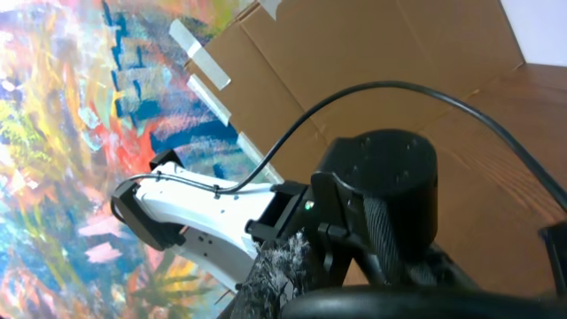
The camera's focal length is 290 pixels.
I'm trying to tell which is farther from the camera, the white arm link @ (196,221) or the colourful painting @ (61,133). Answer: The colourful painting
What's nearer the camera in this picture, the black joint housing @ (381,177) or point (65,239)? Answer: The black joint housing @ (381,177)
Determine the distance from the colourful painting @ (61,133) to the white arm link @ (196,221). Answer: 90.1 cm
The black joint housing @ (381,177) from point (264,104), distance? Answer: 77.1 cm
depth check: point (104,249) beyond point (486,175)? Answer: Yep
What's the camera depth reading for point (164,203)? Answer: 31.4 cm
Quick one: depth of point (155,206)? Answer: 32.7 cm
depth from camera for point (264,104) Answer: 89.7 cm
